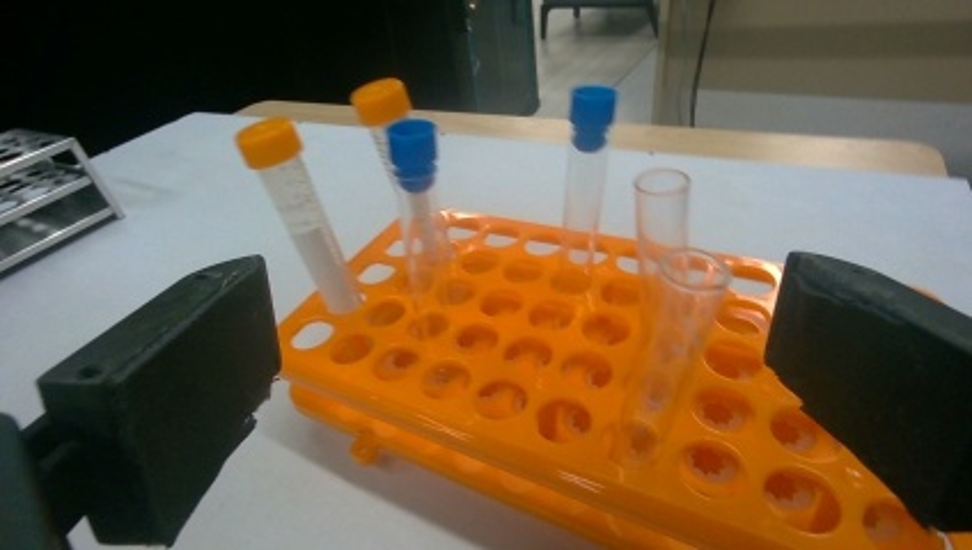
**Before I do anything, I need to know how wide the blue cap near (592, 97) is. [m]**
roughly 0.014 m

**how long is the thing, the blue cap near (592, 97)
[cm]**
close to 2.1 cm

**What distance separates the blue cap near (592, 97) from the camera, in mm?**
The camera is 166 mm from the blue cap near (592, 97).

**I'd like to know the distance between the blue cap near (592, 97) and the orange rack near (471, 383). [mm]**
It comes to 106 mm.

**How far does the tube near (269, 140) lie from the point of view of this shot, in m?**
Roughly 0.170 m.

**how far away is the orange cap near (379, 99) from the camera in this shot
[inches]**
7.3 in, roughly.

